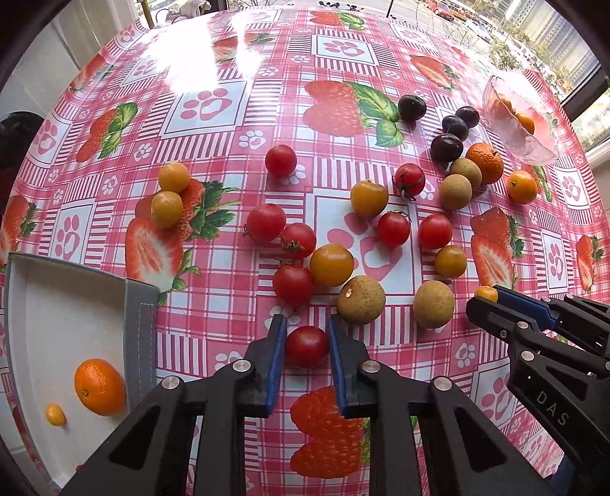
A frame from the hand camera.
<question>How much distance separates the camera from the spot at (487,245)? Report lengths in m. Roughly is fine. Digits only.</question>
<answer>0.16</answer>
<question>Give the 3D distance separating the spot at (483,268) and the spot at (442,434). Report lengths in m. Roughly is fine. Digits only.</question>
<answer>0.16</answer>
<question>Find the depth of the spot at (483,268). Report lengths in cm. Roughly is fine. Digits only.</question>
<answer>15</answer>
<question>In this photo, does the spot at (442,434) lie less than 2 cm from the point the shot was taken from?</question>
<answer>no</answer>
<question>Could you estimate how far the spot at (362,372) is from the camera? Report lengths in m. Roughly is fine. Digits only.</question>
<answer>0.07</answer>
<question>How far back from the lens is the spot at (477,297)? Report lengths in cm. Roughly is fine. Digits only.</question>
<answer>13</answer>
